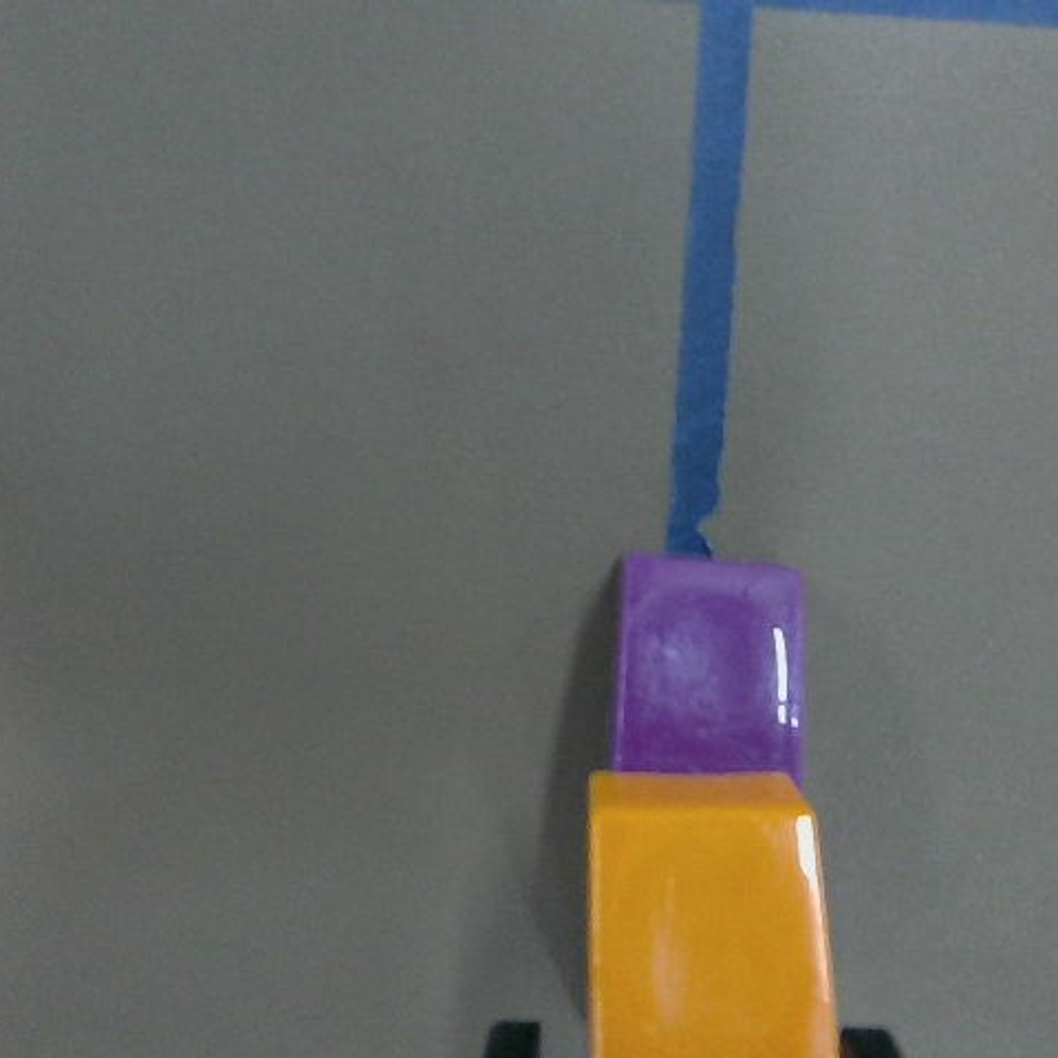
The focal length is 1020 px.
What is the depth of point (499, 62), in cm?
19.1
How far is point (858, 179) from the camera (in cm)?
19.3
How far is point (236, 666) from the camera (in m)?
0.19
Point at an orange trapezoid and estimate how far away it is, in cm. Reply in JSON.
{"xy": [704, 913], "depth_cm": 14.1}
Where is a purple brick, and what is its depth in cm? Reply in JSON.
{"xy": [708, 660], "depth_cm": 18.1}
